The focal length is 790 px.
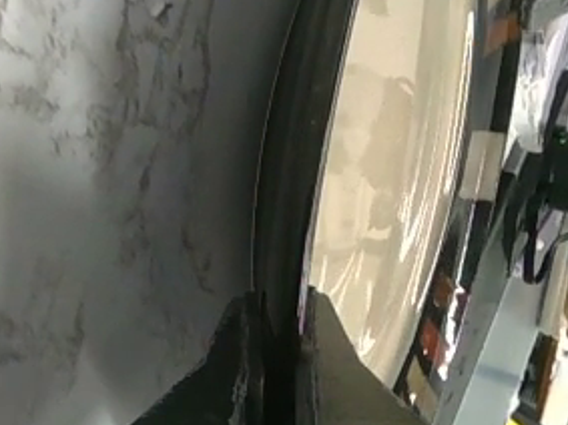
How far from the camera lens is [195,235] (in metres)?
0.153

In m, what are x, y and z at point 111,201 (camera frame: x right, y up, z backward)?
(-0.027, 0.002, -0.125)

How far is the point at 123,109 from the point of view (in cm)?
12.2

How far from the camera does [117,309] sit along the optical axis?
0.134 metres

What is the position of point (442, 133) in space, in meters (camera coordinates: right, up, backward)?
(0.051, 0.025, -0.252)

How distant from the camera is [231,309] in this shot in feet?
0.423

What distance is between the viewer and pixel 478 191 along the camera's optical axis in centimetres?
29.0

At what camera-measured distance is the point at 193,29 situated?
0.442ft

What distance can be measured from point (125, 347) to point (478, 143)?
0.178 metres

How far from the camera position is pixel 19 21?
3.86 inches

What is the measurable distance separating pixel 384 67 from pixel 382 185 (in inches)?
1.32

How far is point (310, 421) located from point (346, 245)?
0.393ft

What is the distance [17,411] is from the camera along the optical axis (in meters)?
0.116

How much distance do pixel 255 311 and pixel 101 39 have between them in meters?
0.049

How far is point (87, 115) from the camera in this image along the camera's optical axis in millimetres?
114

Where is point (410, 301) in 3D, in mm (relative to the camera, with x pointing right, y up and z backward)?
(41, -29, -253)
